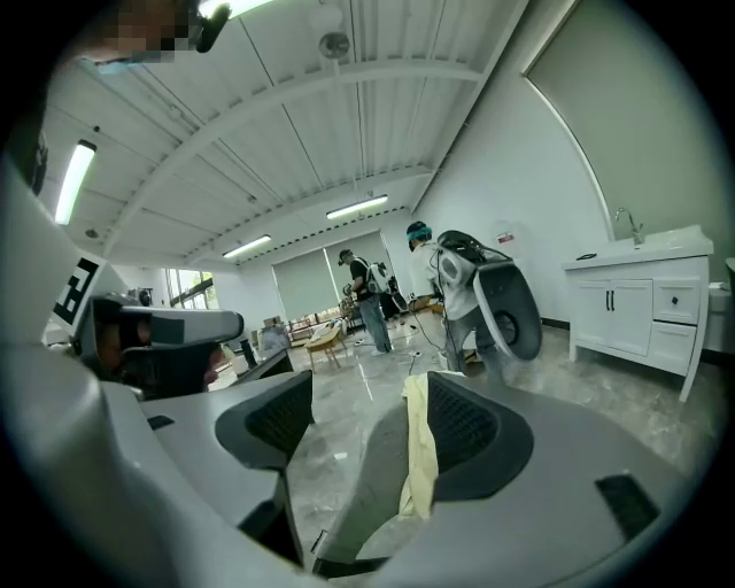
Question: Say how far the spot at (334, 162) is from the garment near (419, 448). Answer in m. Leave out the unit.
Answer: 2.852

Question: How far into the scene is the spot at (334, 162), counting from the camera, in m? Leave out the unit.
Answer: 2.096

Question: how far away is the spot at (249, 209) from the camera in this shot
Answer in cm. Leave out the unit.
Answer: 241.3

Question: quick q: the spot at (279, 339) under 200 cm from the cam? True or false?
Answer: false

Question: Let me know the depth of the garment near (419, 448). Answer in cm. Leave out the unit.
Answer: 24.1

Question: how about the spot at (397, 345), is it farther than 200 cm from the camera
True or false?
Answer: true

